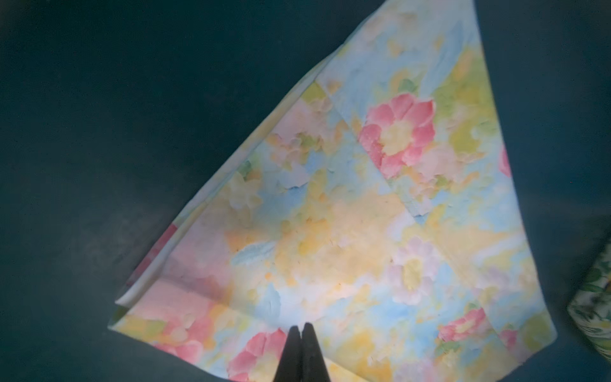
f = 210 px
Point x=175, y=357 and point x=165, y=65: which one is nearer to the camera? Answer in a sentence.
In the depth comparison of point x=175, y=357 and point x=165, y=65, the closer one is point x=165, y=65.
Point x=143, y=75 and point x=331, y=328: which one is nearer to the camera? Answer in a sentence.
In the depth comparison of point x=143, y=75 and point x=331, y=328, the closer one is point x=143, y=75.
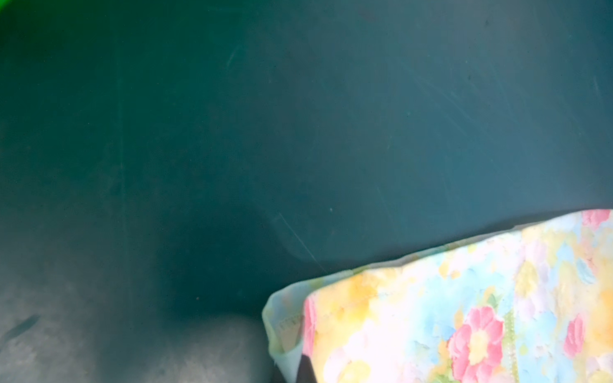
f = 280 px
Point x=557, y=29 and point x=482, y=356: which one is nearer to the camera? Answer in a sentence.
In the depth comparison of point x=557, y=29 and point x=482, y=356, the closer one is point x=482, y=356.
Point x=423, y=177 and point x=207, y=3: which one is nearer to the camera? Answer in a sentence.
In the depth comparison of point x=423, y=177 and point x=207, y=3, the closer one is point x=207, y=3.
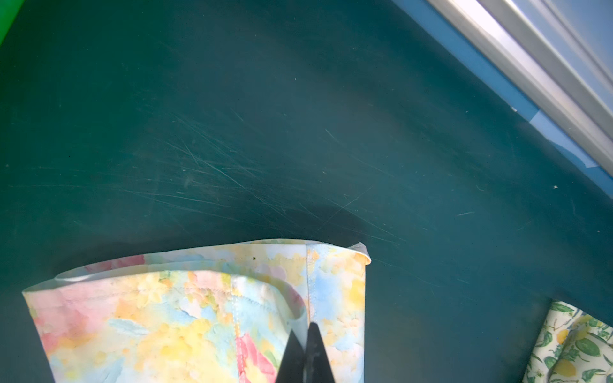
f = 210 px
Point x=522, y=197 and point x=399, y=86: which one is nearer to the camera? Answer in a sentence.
In the depth comparison of point x=522, y=197 and point x=399, y=86, the closer one is point x=399, y=86.
